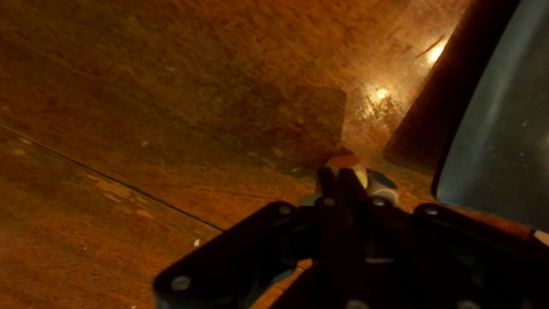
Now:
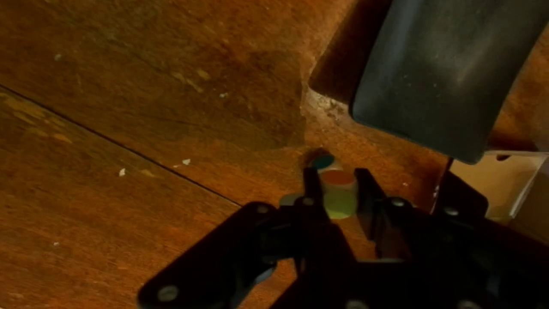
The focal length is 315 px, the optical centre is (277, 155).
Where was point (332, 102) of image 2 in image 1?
[406, 172]
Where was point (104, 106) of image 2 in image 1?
[184, 184]
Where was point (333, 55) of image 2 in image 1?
[408, 126]
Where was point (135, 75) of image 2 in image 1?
[213, 156]
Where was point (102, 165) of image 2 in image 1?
[179, 236]
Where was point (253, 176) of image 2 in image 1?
hidden
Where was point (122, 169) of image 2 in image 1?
[197, 240]
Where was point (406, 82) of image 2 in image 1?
[491, 153]
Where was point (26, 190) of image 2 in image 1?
[110, 260]
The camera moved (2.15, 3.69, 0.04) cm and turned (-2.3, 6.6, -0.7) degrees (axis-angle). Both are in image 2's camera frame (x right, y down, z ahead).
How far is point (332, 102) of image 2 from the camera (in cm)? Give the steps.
In image 1: (406, 172)
Lens distortion: small
Without the rotation = (406, 172) rotated by (2.3, -6.6, 0.7) degrees = (365, 160)
Shift in y = 160 - 102 = 58 px
Pixels from centre = 160 - 155 = 5 px
Depth = (focal length × move down - pixels from centre × move ahead) / shift = (315 × 3.69 - 5 × 0.04) / 58 = (1162.35 - 0.2) / 58 = 1162.15 / 58 = 20.0 cm
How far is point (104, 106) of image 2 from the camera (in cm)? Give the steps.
In image 1: (184, 184)
Lens distortion: small
Without the rotation = (184, 184) rotated by (2.3, -6.6, 0.7) degrees = (143, 171)
Shift in y = 171 - 106 = 65 px
Pixels from centre = 171 - 155 = 16 px
Depth = (focal length × move down - pixels from centre × move ahead) / shift = (315 × 3.69 - 16 × 0.04) / 65 = (1162.35 - 0.64) / 65 = 1161.71 / 65 = 17.9 cm
